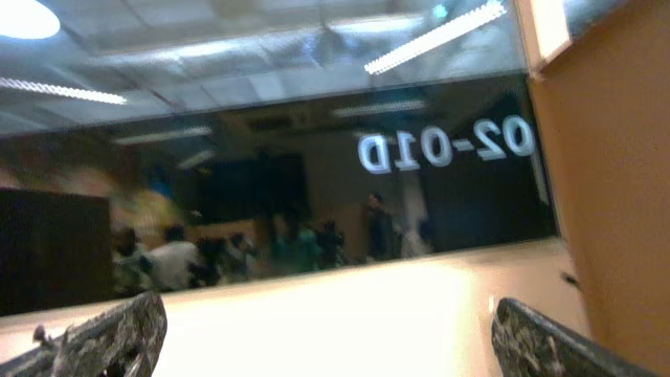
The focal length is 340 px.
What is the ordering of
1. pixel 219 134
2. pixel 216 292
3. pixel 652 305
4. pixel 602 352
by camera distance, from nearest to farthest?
1. pixel 602 352
2. pixel 652 305
3. pixel 216 292
4. pixel 219 134

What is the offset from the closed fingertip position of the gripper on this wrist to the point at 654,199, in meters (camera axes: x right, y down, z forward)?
(0.532, -0.016, 0.460)

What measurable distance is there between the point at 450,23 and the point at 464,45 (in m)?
0.07

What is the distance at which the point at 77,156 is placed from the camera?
0.81 meters

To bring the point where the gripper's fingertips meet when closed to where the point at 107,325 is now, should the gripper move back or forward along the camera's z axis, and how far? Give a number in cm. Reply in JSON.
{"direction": "back", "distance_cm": 2.3}

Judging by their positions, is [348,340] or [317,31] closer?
[348,340]

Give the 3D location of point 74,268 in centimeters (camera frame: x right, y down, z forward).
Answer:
(-60.1, 18.9, 78.6)

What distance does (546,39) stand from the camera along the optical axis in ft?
2.63

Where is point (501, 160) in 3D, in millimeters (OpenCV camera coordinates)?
(417, -67, 831)

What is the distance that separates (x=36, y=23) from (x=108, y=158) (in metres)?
0.37

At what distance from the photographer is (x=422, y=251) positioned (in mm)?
804

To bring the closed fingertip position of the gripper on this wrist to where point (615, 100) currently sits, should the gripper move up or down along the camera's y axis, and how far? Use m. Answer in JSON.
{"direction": "up", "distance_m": 0.191}

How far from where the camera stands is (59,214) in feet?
2.62

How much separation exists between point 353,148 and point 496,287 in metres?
0.45

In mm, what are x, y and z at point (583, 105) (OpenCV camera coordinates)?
(501, -165, 671)

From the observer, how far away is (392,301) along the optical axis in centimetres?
74.6

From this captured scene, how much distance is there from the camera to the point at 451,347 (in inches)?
28.88

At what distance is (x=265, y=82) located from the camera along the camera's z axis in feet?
2.76

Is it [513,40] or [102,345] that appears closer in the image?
[102,345]

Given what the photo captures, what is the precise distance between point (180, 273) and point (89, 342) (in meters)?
0.81

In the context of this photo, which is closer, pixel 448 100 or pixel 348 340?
pixel 348 340

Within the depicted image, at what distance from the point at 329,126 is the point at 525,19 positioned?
22.20 inches

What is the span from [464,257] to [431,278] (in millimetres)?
100

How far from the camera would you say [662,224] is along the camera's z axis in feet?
1.80

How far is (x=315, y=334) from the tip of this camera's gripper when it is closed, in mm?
703

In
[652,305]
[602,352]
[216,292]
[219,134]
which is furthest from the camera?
[219,134]

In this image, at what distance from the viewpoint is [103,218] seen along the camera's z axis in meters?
0.80
